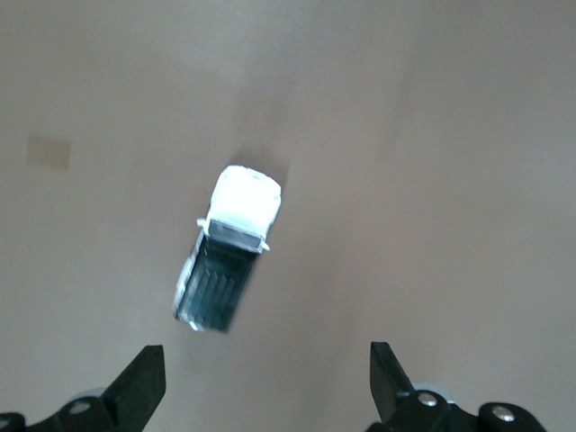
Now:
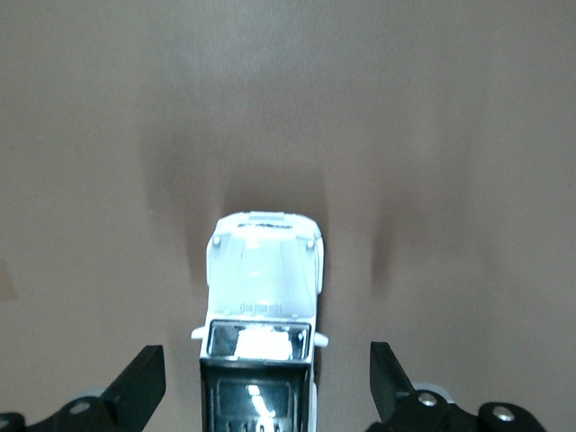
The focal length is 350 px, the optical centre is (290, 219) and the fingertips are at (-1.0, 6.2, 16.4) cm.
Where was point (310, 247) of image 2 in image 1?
[275, 196]
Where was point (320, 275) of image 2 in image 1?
[275, 216]
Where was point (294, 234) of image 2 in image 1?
[269, 188]
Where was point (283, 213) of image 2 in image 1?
[265, 175]
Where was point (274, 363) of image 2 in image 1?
[241, 248]
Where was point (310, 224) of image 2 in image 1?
[277, 186]
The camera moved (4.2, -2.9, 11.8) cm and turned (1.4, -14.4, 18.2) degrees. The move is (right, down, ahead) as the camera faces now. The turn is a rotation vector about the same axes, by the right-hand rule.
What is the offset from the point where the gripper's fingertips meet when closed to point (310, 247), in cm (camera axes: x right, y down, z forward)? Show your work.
Match in image 1: (275, 196)
Lens distortion: small
With the camera's turn undone = (275, 196) rotated by (-1.4, 14.4, -18.2) degrees = (357, 196)
Disparity in y = 196 − 247 = -51 px
Pixels from centre = 196 − 219 = -23 px
Depth = (focal length × move down − pixels from centre × move ahead) / disparity = (350 × (-2.9) − (-23) × 11.8) / (-51) = (-1015 − (-271.4)) / (-51) = -743.6 / (-51) = 14.6 cm
Right of the camera = (x − centre x) × depth / focal length = (310 − 290) × 14.6 / 350 = 0.8 cm
Down from the camera = (y − centre y) × depth / focal length = (247 − 219) × 14.6 / 350 = 1.2 cm
From the fingertips = (right, down, depth) − fingertips = (0.8, 1.2, 14.6) − (-1.0, 6.2, 16.4) = (1.8, -5.0, -1.8) cm
Is that point where the fingertips would close? no
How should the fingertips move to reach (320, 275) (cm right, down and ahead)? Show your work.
Match in image 1: (275, 216)
Lens distortion: small
With the camera's turn undone = (275, 216) rotated by (-1.4, 14.4, -18.2) degrees = (364, 215)
Disparity in y = 215 − 275 = -60 px
Pixels from centre = 215 − 219 = -4 px
Depth = (focal length × move down − pixels from centre × move ahead) / disparity = (350 × (-2.9) − (-4) × 11.8) / (-60) = (-1015 − (-47.2)) / (-60) = -967.8 / (-60) = 16.1 cm
Right of the camera = (x − centre x) × depth / focal length = (320 − 290) × 16.1 / 350 = 1.4 cm
Down from the camera = (y − centre y) × depth / focal length = (275 − 219) × 16.1 / 350 = 2.6 cm
From the fingertips = (right, down, depth) − fingertips = (1.4, 2.6, 16.1) − (-1.0, 6.2, 16.4) = (2.4, -3.6, -0.3) cm
Is that point where the fingertips would close? no
